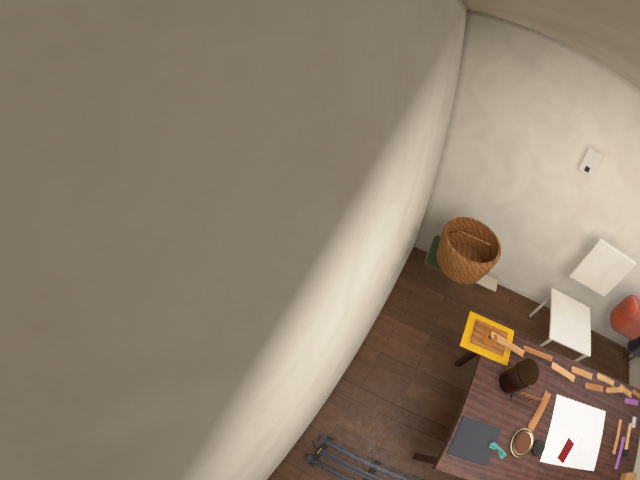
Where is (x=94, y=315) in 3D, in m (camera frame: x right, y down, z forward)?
(-0.168, 0.056, 0.136)

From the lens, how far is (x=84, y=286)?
0.408 feet

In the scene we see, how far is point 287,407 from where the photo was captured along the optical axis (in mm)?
790

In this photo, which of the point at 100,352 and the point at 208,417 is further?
the point at 208,417

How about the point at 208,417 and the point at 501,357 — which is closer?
the point at 208,417

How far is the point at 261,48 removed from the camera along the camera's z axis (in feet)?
0.577

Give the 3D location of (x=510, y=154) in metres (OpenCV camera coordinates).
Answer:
(1.596, -0.716, 1.679)

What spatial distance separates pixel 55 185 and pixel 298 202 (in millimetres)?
277

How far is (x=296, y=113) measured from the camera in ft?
0.843

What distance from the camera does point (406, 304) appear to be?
8.297 feet

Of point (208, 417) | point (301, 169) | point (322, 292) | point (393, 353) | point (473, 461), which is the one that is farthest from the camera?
point (393, 353)

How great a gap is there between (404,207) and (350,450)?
6.338ft

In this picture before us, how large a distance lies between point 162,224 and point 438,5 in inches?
38.69

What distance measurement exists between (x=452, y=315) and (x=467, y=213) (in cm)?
106.6

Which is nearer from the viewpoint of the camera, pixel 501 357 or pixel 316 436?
pixel 501 357

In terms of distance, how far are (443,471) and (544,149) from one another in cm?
239.1

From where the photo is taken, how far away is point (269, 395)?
0.558m

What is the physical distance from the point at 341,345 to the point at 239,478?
2.609ft

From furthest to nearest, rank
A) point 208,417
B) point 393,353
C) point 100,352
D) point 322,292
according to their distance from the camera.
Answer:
point 393,353 → point 322,292 → point 208,417 → point 100,352

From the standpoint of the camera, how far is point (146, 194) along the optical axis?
0.496 feet

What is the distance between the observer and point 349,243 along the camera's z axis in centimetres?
61.0

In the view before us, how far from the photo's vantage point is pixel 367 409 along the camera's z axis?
185.8 cm

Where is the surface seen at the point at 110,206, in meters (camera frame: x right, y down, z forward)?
(-0.136, -0.022, 0.129)
